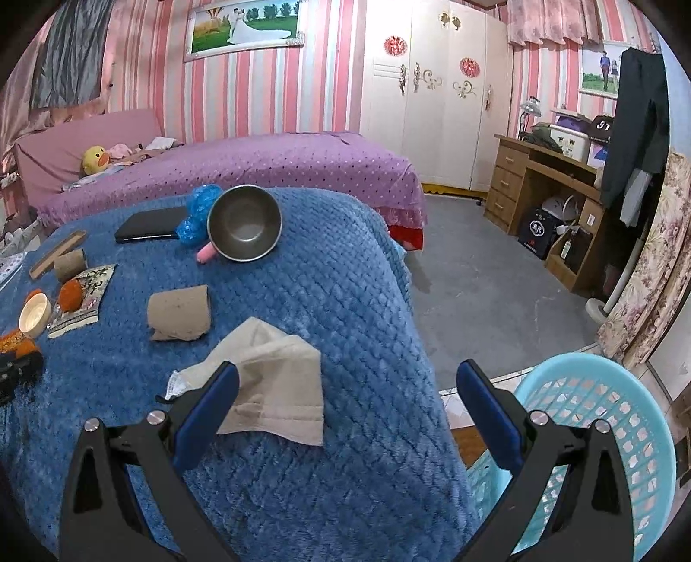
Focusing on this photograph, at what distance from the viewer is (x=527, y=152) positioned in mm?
1393

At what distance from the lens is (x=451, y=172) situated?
2311 mm

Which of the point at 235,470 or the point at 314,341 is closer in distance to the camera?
the point at 235,470

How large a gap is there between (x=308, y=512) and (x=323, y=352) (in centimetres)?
10.6

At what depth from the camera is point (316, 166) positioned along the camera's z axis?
90.4 centimetres

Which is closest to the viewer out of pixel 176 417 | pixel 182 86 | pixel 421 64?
pixel 176 417

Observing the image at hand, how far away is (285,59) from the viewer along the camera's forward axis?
196.3 cm

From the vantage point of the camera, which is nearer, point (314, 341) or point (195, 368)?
point (195, 368)

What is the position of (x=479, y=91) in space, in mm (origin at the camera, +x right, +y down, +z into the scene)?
(1283, -1859, 1824)

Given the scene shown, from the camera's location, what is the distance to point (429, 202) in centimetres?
216.1

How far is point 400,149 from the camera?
2158mm

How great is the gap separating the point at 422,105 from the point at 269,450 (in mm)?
2563

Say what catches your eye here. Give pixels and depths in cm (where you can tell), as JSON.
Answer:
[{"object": "beige crumpled cloth", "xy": [277, 376], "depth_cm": 13.5}, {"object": "light-blue basket", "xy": [605, 415]}]

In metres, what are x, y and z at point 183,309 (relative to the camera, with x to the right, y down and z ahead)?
(-0.125, 0.019, 0.177)

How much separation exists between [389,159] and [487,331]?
2.529 ft

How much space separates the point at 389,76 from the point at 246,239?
7.543 feet

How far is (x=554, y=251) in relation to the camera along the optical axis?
4.364ft

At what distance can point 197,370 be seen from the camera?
124 millimetres
